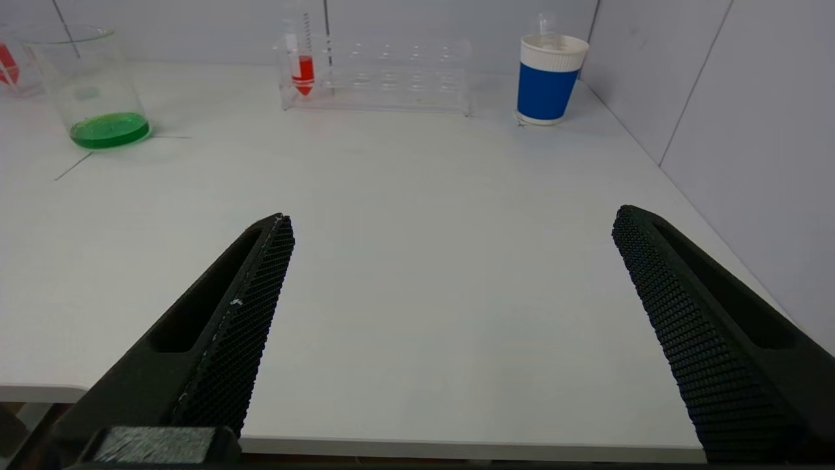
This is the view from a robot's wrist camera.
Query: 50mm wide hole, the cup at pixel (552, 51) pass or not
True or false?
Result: false
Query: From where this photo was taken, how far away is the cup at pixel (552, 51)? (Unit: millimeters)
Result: 463mm
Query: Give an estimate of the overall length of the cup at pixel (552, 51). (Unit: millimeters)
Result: 109mm
